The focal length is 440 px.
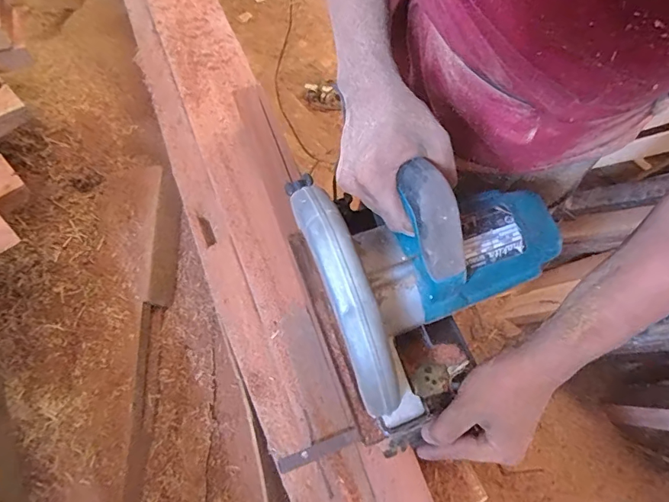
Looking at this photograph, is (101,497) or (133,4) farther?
(133,4)

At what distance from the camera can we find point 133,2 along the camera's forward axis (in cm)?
95.3

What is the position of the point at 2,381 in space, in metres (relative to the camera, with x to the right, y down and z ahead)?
(-0.622, 0.246, 0.838)

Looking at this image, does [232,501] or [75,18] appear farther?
[75,18]

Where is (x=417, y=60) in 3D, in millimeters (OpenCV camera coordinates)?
(84, -191, 438)

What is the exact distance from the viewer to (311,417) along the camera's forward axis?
42.1cm

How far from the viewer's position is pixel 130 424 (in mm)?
739

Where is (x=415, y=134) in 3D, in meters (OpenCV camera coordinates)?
(0.060, -0.086, 0.321)

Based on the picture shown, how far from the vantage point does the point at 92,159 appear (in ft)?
3.12

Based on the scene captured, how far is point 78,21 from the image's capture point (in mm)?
1442

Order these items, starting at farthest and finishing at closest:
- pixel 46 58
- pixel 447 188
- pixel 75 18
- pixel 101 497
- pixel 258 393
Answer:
1. pixel 75 18
2. pixel 46 58
3. pixel 101 497
4. pixel 258 393
5. pixel 447 188

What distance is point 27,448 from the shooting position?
800mm

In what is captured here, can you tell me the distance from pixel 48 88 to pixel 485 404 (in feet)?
3.90

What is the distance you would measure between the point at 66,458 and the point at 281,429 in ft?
1.50

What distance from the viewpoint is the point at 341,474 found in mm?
401

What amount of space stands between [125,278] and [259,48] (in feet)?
4.70

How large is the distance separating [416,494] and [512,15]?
1.260 feet

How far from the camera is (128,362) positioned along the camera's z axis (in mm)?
766

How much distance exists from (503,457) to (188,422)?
623 mm

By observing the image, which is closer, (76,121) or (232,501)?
(232,501)

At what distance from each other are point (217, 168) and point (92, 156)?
0.47 meters

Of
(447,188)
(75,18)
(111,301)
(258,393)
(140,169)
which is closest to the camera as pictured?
(447,188)

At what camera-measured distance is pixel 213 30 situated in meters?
0.79
